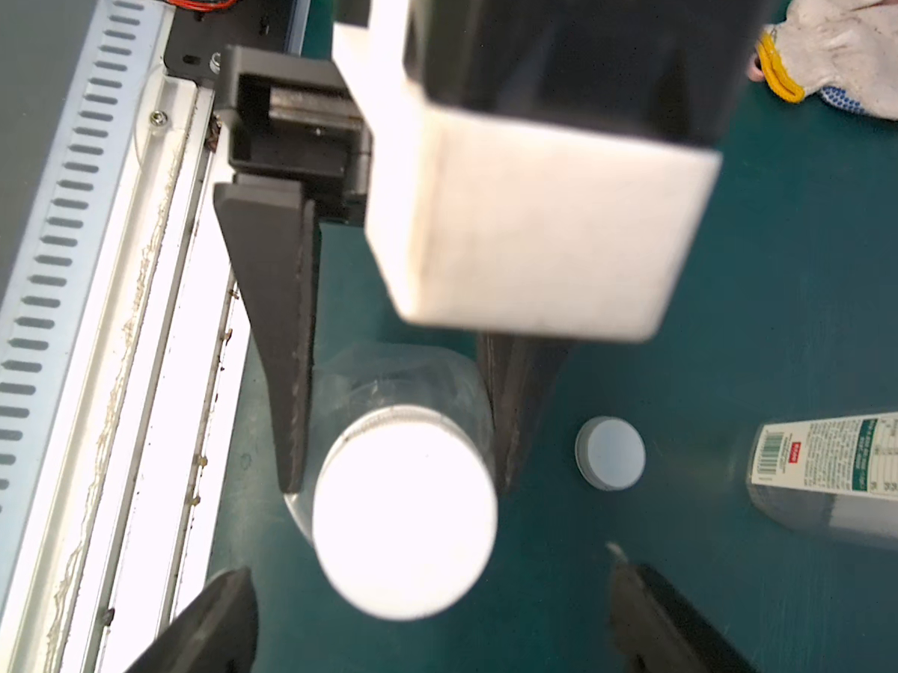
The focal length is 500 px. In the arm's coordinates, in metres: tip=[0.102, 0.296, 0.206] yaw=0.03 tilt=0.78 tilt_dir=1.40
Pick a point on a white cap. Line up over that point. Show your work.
White cap: pixel (403, 523)
Going straight down, the gripper lands at: (419, 591)
Offset right in the image ≈ -0.005 m
Offset up in the image ≈ 0.012 m
Image right, in the arm's axes = (cos(yaw), sin(yaw)) = (cos(0.03), sin(0.03)) = (1.000, 0.030)
Image up, in the arm's axes = (-sin(yaw), cos(yaw)) = (-0.030, 1.000)
Move = offset right × image right + offset up × image up = -0.005 × (1.000, 0.030) + 0.012 × (-0.030, 1.000) = (-0.005, 0.012) m
New position = tip + move = (0.102, 0.296) + (-0.005, 0.012) = (0.097, 0.308) m
Length of the move = √((-0.005)² + 0.012²) = 0.013 m
Lined up before moving (within 0.02 m)? 0.013 < 0.02, so yes
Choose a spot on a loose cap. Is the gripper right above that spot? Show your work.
Loose cap: pixel (609, 452)
Going straight down, the gripper lands at: (419, 591)
Offset right in the image ≈ 0.149 m
Offset up in the image ≈ 0.038 m
Image right, in the arm's axes = (cos(yaw), sin(yaw)) = (cos(0.03), sin(0.03)) = (1.000, 0.030)
Image up, in the arm's axes = (-sin(yaw), cos(yaw)) = (-0.030, 1.000)
Move = offset right × image right + offset up × image up = 0.149 × (1.000, 0.030) + 0.038 × (-0.030, 1.000) = (0.148, 0.042) m
New position = tip + move = (0.102, 0.296) + (0.148, 0.042) = (0.250, 0.338) m
Length of the move = √(0.148² + 0.042²) = 0.154 m
Lined up (within 0.02 m)? 0.154 ≥ 0.02, so no
